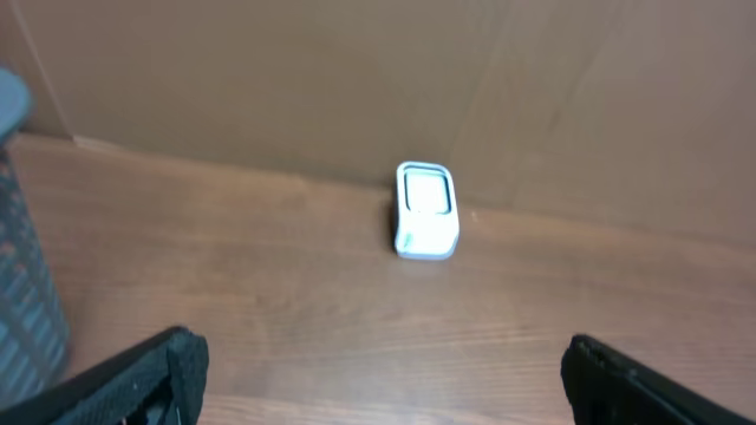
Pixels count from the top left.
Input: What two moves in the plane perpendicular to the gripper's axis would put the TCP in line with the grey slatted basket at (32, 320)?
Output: Left 10.7 in, down 5.3 in.
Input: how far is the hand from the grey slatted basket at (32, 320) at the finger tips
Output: Approximately 13.5 in.
